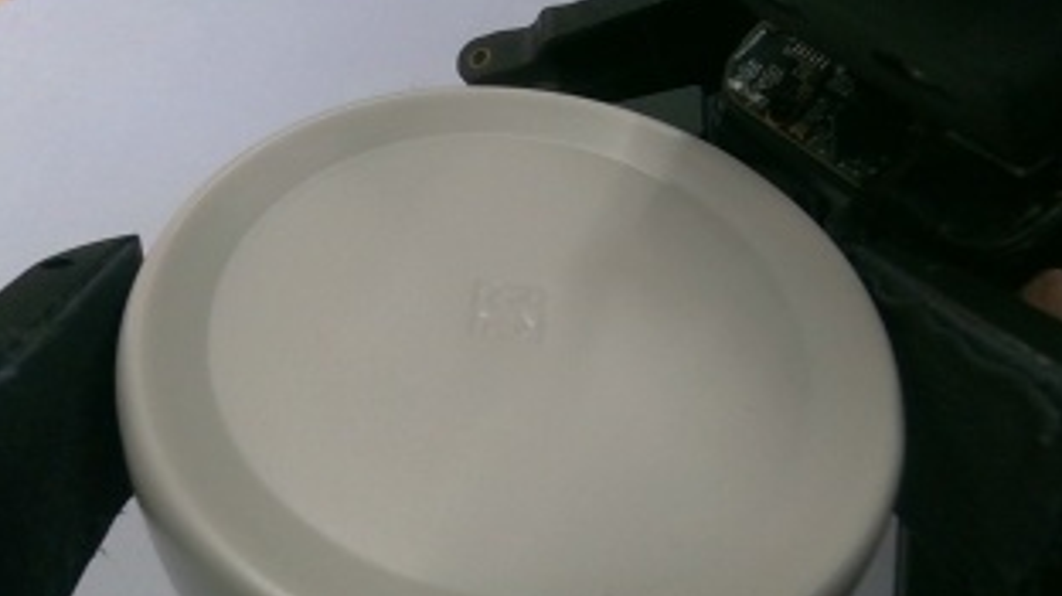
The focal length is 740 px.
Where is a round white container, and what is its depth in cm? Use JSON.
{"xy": [515, 420], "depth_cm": 6.8}
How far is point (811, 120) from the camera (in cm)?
10.4
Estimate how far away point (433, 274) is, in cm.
7.7
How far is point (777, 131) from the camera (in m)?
0.11
